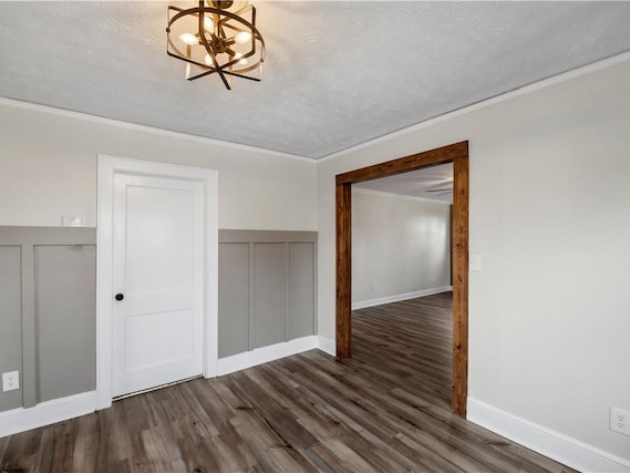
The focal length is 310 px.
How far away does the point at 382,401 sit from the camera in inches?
108

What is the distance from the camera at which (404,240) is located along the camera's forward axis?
7.24 m

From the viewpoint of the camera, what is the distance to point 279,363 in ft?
11.5

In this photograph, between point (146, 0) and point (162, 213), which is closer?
point (146, 0)

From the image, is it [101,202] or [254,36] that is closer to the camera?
[254,36]

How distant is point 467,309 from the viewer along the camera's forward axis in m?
2.50

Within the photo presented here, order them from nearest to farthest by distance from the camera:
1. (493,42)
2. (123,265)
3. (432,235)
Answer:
1. (493,42)
2. (123,265)
3. (432,235)

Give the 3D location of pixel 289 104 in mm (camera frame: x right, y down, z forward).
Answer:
(-204, -1032, 2386)

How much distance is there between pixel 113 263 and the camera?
263cm

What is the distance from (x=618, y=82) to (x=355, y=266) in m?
4.73

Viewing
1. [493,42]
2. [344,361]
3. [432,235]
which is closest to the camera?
[493,42]

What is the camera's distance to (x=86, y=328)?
2464 mm

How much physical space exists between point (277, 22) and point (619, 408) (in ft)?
9.29

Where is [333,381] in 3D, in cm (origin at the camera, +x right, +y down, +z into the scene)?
(18, 146, 309)

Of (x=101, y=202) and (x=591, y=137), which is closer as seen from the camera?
(x=591, y=137)

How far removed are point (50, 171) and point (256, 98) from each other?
1.74 m

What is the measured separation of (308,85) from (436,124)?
126 centimetres

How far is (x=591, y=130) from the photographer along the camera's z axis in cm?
194

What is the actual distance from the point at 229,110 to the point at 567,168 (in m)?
2.43

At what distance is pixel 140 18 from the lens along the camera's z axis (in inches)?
56.2

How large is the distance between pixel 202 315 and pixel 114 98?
2105 mm

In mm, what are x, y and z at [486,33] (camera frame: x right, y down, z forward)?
(875, -1037, 1603)

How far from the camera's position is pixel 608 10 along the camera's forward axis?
4.82 ft
